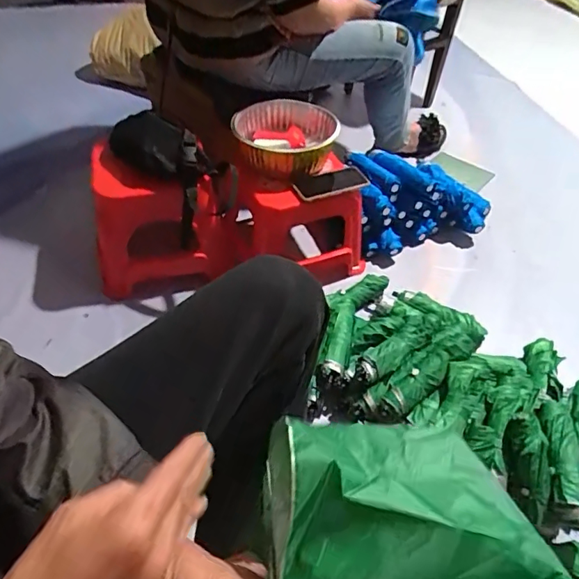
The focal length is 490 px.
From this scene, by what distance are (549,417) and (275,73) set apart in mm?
906

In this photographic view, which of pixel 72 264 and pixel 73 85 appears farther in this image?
pixel 73 85

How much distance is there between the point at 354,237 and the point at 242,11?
0.543m

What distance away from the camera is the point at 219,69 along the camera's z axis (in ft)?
3.719

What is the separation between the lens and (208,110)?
1182 millimetres

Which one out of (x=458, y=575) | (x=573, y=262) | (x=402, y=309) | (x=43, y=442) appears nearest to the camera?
(x=458, y=575)

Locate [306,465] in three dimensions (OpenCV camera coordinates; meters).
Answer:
(0.012, 0.126, 0.350)

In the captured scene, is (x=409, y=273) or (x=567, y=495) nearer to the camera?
(x=567, y=495)

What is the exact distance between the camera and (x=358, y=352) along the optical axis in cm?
102.9

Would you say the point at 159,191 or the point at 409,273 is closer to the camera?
the point at 159,191

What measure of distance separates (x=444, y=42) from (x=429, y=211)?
0.728 meters

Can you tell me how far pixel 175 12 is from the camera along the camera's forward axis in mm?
1055

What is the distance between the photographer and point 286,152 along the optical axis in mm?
1011

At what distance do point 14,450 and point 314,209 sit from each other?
2.668 ft

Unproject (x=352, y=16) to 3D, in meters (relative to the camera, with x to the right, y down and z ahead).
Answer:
(0.155, -0.672, 1.202)

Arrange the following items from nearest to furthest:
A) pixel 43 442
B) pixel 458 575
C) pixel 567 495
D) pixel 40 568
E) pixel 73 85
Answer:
pixel 40 568
pixel 458 575
pixel 43 442
pixel 567 495
pixel 73 85

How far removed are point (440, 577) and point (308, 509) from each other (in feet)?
0.318

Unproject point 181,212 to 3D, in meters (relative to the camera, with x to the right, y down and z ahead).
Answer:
(-0.229, -0.164, 1.043)

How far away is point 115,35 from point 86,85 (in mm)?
214

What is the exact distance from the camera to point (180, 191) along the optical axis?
101.4 centimetres

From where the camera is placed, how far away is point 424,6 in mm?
1203

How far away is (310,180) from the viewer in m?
1.094

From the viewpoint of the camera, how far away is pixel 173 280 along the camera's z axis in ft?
3.693
